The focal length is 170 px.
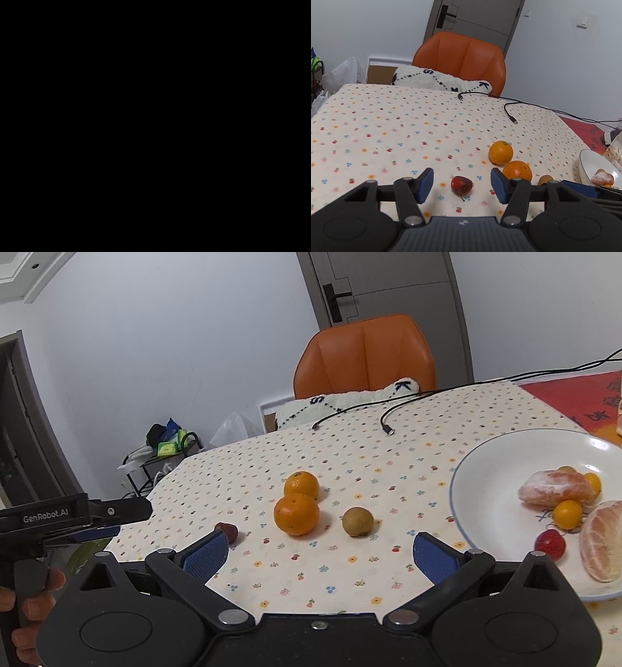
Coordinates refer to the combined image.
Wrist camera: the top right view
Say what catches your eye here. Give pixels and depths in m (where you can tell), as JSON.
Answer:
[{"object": "small brown fruit", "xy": [545, 179]}, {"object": "bowl", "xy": [586, 161], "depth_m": 0.314}, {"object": "small dark-red fruit", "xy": [461, 185], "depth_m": 0.185}, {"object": "rack", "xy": [315, 71]}, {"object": "orange chair", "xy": [462, 62], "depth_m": 0.866}, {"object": "white cushion", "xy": [442, 80], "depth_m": 0.769}]

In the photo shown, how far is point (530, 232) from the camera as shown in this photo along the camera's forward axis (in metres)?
0.05

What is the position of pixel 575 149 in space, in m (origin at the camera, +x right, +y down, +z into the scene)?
(0.307, 0.065, 0.400)

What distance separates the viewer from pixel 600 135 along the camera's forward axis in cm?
64.8

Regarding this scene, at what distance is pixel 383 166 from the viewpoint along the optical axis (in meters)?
0.19

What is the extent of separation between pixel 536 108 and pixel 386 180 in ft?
1.82

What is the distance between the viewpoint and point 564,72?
3.421 ft

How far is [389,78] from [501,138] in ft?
4.62

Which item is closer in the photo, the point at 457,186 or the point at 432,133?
the point at 457,186

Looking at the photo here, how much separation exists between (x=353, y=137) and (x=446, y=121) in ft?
0.58

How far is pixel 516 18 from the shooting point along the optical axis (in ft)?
4.89

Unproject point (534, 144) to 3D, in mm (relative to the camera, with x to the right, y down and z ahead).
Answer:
(152, 41, 351)

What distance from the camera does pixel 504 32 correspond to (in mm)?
1569

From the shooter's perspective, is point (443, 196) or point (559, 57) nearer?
point (443, 196)

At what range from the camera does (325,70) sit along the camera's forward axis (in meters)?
1.17

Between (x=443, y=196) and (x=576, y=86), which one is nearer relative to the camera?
(x=443, y=196)

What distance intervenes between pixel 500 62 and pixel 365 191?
851 millimetres

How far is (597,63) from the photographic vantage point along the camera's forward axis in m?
0.78
